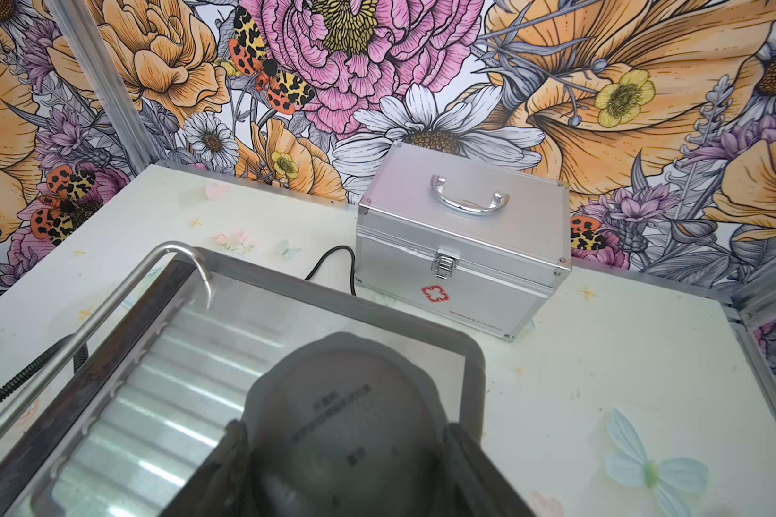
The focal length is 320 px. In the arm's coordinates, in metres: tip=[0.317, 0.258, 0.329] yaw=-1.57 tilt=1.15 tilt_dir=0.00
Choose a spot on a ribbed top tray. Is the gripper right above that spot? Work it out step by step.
Ribbed top tray: at (175, 386)
Where the gripper would land: (347, 510)
Gap right in the picture ≈ -0.089 m
Gap up in the picture ≈ 0.034 m
Picture right, in the arm's axes = (cos(yaw), sin(yaw)) = (cos(-1.57), sin(-1.57)) = (0.001, -1.000)
Picture up, in the arm's axes = (-sin(yaw), cos(yaw)) = (1.000, 0.001)
Move = gap right × picture right + gap up × picture up = -0.089 × (0.001, -1.000) + 0.034 × (1.000, 0.001) = (0.034, 0.089) m
New position = tip + move = (0.317, 0.258) + (0.034, 0.089) = (0.351, 0.347) m
Length of the move = √(0.034² + 0.089²) = 0.095 m
Lined up (within 0.02 m)? 0.095 ≥ 0.02, so no
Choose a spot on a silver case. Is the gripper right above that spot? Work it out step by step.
Silver case: at (465, 243)
Where the gripper would land: (347, 510)
Gap right in the picture ≈ 0.144 m
Gap up in the picture ≈ 0.238 m
Picture right, in the arm's axes = (cos(yaw), sin(yaw)) = (cos(-1.57), sin(-1.57)) = (0.001, -1.000)
Picture up, in the arm's axes = (-sin(yaw), cos(yaw)) = (1.000, 0.001)
Move = gap right × picture right + gap up × picture up = 0.144 × (0.001, -1.000) + 0.238 × (1.000, 0.001) = (0.238, -0.144) m
New position = tip + move = (0.317, 0.258) + (0.238, -0.144) = (0.555, 0.114) m
Length of the move = √(0.238² + (-0.144)²) = 0.278 m
Lined up (within 0.02 m)? 0.278 ≥ 0.02, so no
